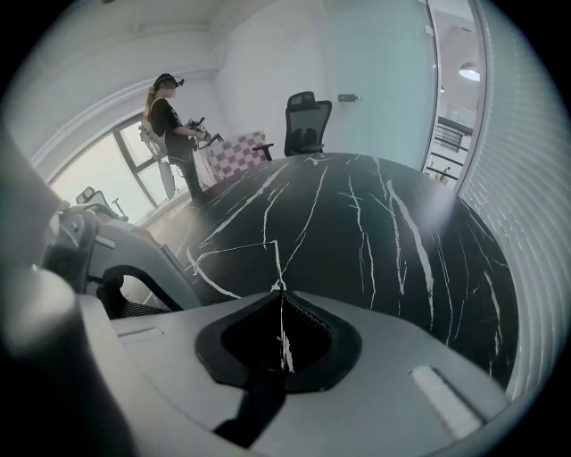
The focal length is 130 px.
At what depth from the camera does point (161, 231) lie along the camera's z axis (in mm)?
287

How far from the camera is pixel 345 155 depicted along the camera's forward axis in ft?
1.461

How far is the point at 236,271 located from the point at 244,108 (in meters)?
2.574

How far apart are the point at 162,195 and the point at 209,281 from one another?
3133mm

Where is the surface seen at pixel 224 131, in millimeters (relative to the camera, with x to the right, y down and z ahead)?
(-1276, -1924, 2288)

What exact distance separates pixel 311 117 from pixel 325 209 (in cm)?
131.8

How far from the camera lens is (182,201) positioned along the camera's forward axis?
7.265 feet

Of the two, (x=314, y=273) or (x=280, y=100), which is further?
(x=280, y=100)

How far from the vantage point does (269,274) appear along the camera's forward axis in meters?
0.166

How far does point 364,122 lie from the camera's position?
1.043m

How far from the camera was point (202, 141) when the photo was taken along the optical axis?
115.5cm

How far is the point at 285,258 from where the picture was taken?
18.0cm

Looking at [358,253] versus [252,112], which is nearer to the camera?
[358,253]

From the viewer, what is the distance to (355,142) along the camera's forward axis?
1.225 meters

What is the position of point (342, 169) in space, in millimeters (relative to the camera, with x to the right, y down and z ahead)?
(165, -165, 361)

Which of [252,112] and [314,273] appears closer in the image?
[314,273]

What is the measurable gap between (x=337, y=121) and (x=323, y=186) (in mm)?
1442

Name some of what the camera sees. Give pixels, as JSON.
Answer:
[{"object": "glasses", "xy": [234, 246]}]
